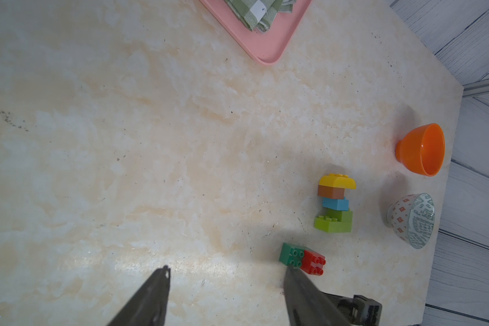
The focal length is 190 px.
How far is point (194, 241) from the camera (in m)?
0.272
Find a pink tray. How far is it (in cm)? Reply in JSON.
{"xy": [264, 47], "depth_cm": 29.4}
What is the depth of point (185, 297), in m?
0.271
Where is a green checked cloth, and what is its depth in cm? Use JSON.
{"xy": [254, 2], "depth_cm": 27.0}
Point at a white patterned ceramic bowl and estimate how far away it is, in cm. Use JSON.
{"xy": [404, 220], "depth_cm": 40.4}
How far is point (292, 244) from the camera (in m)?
0.344
